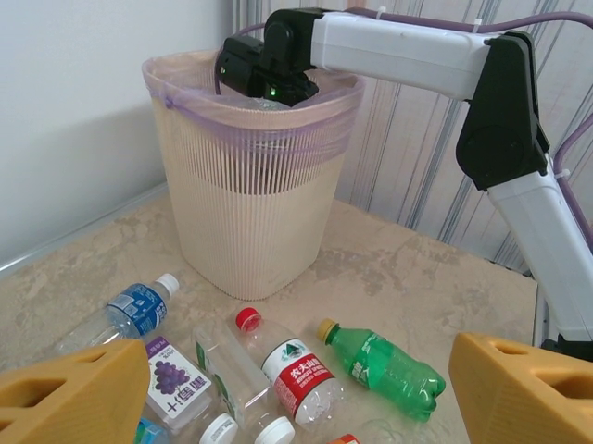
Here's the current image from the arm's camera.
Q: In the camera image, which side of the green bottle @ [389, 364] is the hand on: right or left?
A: left
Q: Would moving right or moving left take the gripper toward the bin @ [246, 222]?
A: left
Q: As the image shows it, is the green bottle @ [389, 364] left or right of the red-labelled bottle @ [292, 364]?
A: right
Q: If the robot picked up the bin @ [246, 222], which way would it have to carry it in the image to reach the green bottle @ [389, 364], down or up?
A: down
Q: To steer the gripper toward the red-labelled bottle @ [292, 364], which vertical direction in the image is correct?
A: down
